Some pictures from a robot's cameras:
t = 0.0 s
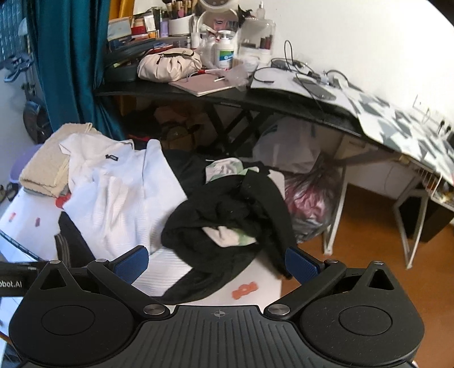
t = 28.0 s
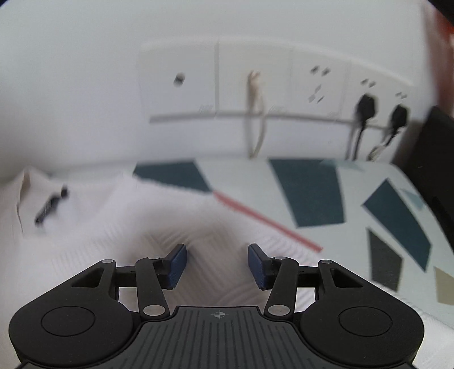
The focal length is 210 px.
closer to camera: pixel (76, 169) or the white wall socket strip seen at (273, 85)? the white wall socket strip seen at (273, 85)
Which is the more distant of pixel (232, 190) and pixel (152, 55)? pixel (232, 190)
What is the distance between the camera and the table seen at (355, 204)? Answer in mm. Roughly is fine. 222 millimeters
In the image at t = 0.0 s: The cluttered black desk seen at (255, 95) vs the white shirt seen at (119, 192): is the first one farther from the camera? yes
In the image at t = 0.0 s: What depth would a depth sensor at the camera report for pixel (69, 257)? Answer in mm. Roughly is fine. 446 millimeters
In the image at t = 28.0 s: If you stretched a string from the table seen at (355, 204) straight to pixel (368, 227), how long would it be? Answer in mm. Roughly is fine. 36 millimeters
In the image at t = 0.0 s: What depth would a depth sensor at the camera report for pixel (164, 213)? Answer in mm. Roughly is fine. 500 millimeters
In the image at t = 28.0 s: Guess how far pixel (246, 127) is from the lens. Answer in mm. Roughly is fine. 246 millimeters
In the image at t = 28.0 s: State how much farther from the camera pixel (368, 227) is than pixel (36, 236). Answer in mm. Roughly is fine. 33 millimeters
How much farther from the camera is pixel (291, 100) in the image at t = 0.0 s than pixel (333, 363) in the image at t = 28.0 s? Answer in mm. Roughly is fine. 559 millimeters
